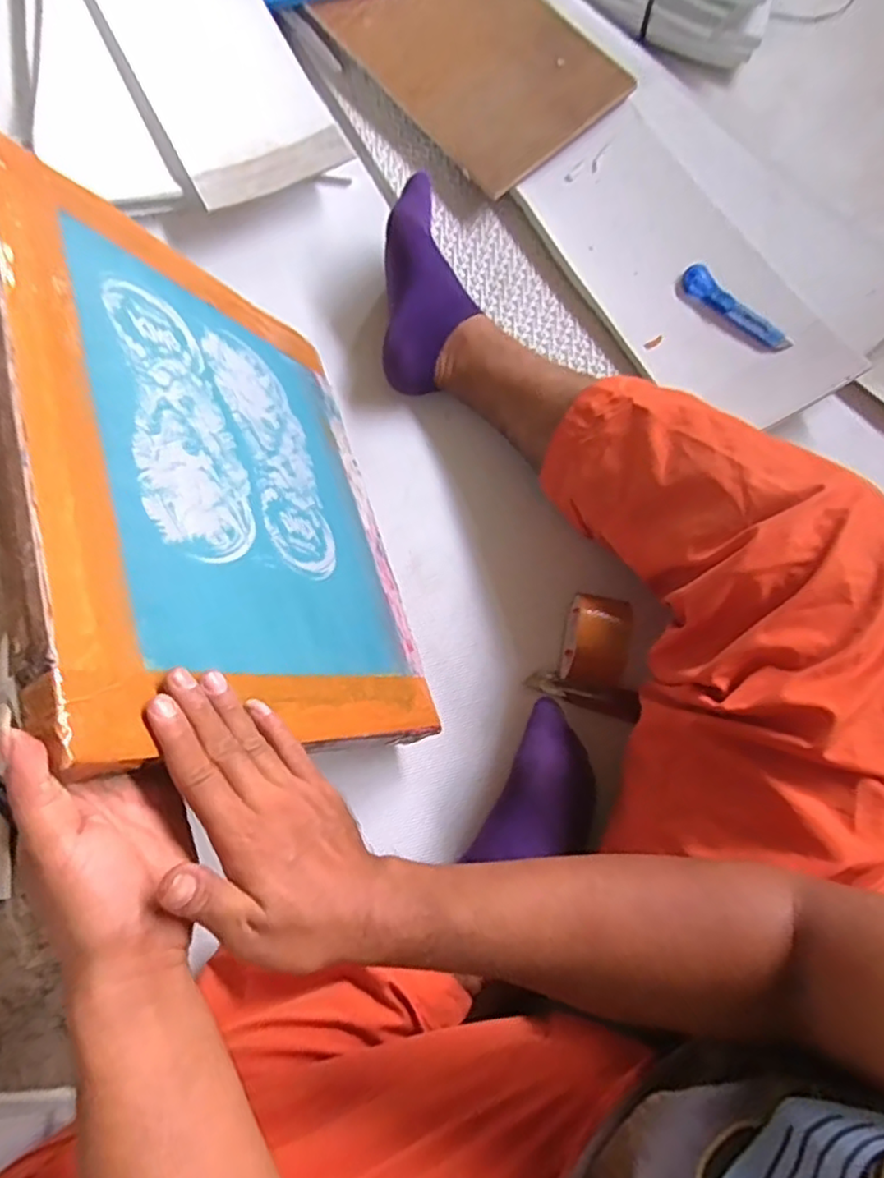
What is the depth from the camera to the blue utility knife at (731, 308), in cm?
75.5
